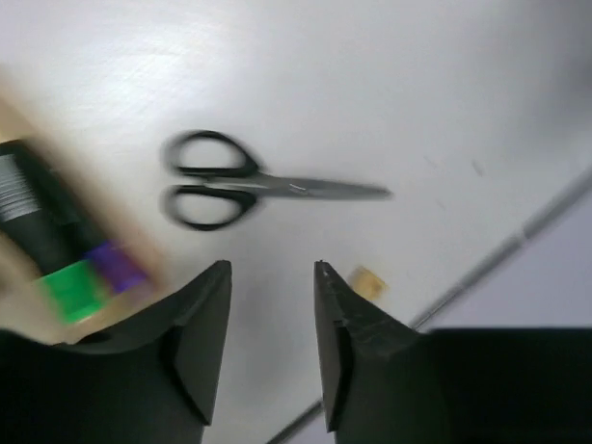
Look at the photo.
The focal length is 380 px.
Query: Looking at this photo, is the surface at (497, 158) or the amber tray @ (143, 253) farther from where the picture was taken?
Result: The surface at (497, 158)
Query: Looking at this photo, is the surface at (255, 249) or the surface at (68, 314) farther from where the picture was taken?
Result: The surface at (255, 249)
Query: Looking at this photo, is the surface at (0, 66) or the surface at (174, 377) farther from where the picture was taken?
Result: The surface at (0, 66)
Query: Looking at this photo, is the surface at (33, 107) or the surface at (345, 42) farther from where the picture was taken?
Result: The surface at (345, 42)
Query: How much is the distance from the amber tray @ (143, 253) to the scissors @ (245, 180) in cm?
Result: 8.3 cm
